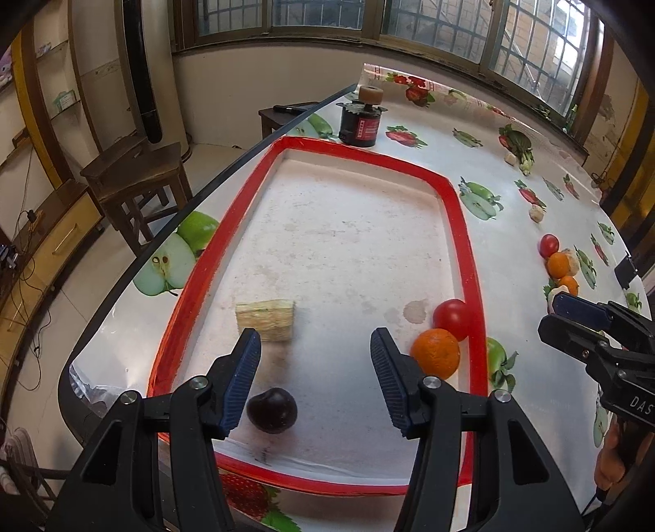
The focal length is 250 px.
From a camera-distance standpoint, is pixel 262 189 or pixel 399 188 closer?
pixel 262 189

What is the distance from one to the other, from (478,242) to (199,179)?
5.536 feet

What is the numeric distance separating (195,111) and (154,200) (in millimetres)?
812

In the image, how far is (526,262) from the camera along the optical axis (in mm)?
231

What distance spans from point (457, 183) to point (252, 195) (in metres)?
0.281

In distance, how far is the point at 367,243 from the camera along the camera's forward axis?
219mm

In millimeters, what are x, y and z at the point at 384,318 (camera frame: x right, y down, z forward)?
(51, 37, 180)

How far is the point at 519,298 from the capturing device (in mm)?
201

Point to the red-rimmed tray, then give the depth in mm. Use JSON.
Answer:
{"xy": [458, 231], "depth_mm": 218}

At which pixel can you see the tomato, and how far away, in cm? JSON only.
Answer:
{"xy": [452, 319], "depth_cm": 15.6}

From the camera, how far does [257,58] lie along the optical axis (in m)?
1.107

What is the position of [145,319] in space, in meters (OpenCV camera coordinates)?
(-0.127, 0.038, 0.157)

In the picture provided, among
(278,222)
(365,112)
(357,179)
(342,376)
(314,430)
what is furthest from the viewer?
(365,112)

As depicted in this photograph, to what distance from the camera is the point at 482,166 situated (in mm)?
357

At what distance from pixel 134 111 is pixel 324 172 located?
5.881 feet

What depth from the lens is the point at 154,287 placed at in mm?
170

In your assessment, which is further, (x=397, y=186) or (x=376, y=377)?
(x=397, y=186)

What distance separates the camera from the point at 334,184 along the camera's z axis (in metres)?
0.260

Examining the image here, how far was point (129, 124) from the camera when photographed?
4.206 feet
